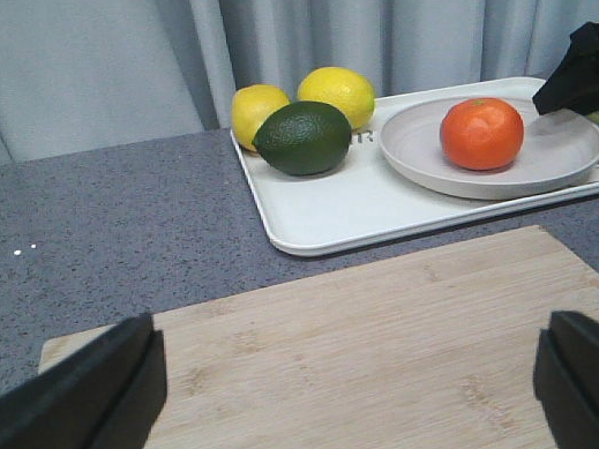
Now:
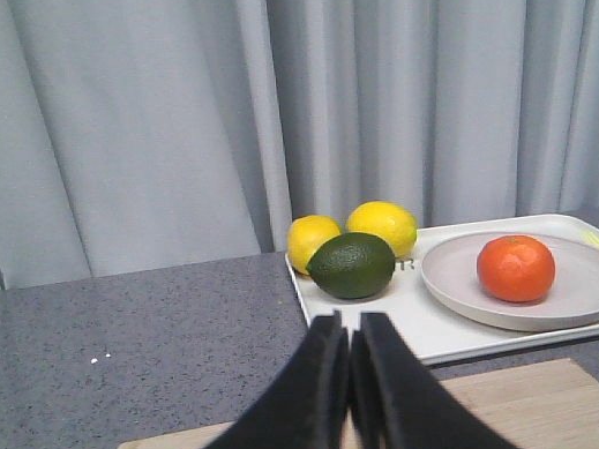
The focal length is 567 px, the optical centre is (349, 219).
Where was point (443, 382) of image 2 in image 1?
[404, 257]
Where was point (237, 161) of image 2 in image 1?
[165, 22]
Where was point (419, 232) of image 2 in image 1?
[377, 101]
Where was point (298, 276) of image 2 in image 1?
[245, 153]
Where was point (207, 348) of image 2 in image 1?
[145, 233]
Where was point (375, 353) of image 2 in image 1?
on the gripper
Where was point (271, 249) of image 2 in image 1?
[215, 126]
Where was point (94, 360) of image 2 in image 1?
[17, 252]
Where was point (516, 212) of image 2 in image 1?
[481, 78]
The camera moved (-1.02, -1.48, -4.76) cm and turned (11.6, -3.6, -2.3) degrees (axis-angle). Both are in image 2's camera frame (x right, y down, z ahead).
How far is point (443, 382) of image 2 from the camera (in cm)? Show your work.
In image 1: (404, 257)
Lens distortion: small
Corrected for the turn = (404, 257) rotated by (-11.6, 3.6, 2.3) degrees = (439, 379)
Disparity in x = 439 − 443 = -4 px, too small to triangulate
Depth by eye ≈ 40.9 cm
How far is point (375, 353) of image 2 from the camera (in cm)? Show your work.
In image 1: it moves with the camera, so can't triangulate
Depth by eye ≈ 9.3 cm
